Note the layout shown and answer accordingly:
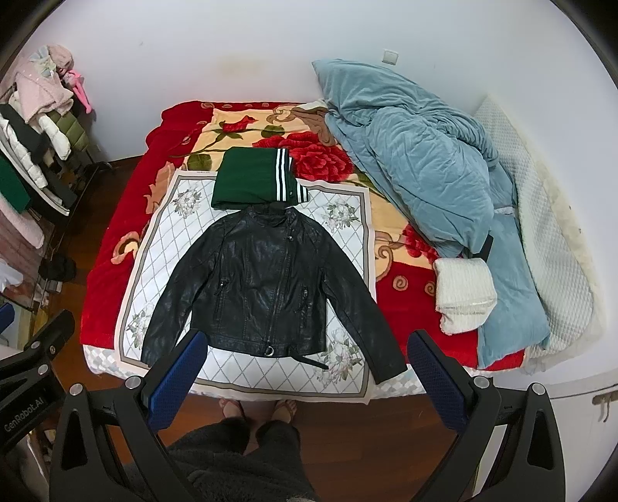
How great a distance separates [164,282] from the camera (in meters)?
0.672

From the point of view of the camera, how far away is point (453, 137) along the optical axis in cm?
75.8

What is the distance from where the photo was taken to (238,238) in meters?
0.754

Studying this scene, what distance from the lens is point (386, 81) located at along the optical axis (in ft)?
2.601

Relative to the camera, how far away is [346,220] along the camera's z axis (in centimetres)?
84.1

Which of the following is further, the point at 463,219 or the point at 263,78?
the point at 263,78

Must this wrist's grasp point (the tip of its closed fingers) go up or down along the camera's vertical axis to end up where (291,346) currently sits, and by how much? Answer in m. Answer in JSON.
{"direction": "down", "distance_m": 0.205}

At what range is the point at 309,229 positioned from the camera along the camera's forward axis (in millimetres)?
794

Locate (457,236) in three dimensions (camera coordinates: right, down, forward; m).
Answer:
(0.537, -0.086, 0.723)

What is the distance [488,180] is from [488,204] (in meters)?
0.167

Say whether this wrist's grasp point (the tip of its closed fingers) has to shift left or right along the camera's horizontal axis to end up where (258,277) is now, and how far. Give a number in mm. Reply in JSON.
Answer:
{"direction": "left", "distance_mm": 148}

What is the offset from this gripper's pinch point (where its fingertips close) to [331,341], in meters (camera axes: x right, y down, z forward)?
(0.070, 0.202, 0.540)

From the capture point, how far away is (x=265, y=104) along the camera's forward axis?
1.148 m

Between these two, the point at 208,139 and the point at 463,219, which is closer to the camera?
the point at 463,219

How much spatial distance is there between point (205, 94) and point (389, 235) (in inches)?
50.86

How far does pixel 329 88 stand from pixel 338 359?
1.102 m

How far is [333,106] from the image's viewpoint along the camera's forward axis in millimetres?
926

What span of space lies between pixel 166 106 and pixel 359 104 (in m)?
1.179

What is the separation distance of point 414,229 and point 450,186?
0.232 meters

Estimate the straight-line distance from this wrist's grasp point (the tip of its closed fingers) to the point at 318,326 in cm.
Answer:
56.9

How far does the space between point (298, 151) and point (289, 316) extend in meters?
0.731

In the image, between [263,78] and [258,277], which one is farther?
[263,78]

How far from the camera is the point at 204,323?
25.18 inches

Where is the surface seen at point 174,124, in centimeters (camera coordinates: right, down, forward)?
(-74.6, -76.7, 101.5)

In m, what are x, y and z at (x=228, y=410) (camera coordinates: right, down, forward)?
(-0.358, 0.682, 0.879)
